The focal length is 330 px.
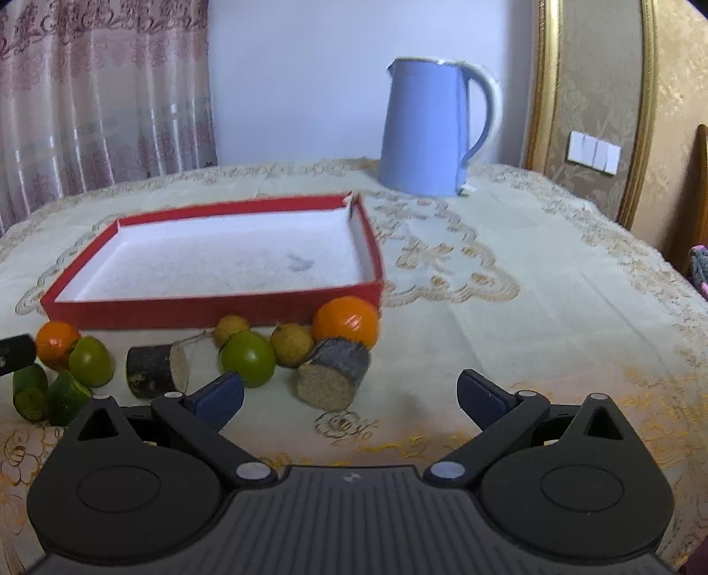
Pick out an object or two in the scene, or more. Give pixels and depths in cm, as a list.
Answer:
- green round fruit (247, 357): 18.7 cm
- orange (346, 320): 20.0 cm
- tablecloth (509, 310): 26.8 cm
- light blue electric kettle (436, 128): 45.0 cm
- small tan fruit (291, 344): 20.3 cm

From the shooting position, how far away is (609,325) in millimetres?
248

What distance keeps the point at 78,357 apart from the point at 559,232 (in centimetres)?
57.7

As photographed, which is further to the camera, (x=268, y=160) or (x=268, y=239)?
(x=268, y=160)

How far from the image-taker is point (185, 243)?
34.9 centimetres

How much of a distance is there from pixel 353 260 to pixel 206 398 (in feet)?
0.802

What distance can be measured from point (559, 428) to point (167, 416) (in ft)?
0.356

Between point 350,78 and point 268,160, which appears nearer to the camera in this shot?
point 350,78

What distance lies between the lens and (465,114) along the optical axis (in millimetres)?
443

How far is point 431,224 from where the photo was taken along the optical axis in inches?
16.03

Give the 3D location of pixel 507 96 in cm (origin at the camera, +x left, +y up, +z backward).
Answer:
(-49.1, 62.0, -81.5)

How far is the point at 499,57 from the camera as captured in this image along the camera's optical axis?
29.54 inches

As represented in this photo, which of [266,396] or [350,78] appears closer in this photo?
[266,396]

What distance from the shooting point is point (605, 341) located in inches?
9.08

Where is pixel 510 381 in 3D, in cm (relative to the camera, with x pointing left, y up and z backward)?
(-10.8, -5.9, -20.1)

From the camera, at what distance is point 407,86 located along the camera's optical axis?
16.96 inches

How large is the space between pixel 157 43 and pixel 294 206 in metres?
1.172

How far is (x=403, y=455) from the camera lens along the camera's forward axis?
0.157 m
